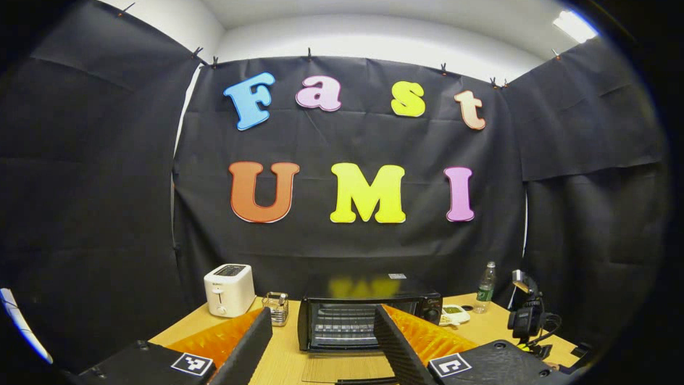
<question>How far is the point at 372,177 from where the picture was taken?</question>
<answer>The camera is 98.3 centimetres from the point at 372,177.</answer>
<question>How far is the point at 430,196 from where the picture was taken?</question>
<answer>The camera is 97.3 centimetres from the point at 430,196.</answer>
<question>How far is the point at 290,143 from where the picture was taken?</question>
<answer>The camera is 97.2 centimetres from the point at 290,143.</answer>
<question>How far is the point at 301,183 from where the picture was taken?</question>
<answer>The camera is 94.4 centimetres from the point at 301,183.</answer>
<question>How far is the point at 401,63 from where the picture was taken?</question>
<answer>The camera is 105.7 centimetres from the point at 401,63.</answer>
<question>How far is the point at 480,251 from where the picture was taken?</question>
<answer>The camera is 93.6 centimetres from the point at 480,251.</answer>
